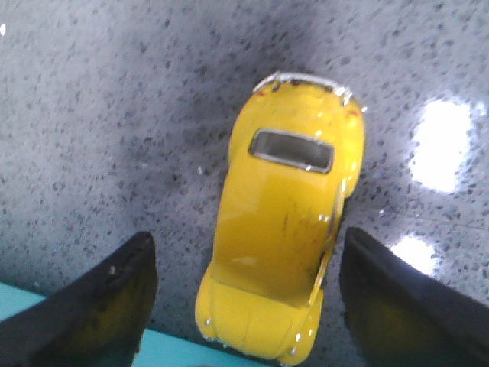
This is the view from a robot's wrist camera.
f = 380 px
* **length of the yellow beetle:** 3.8 inches
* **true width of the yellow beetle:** 1.4 inches
